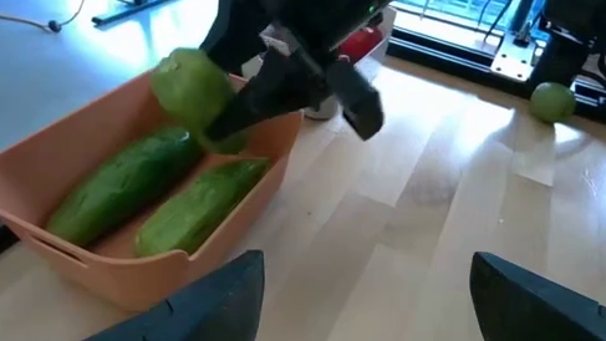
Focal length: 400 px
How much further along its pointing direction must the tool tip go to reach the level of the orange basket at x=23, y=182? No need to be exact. 16 cm.
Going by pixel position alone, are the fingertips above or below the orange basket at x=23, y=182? Below.
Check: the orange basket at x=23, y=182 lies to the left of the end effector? yes
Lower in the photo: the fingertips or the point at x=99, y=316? The point at x=99, y=316.
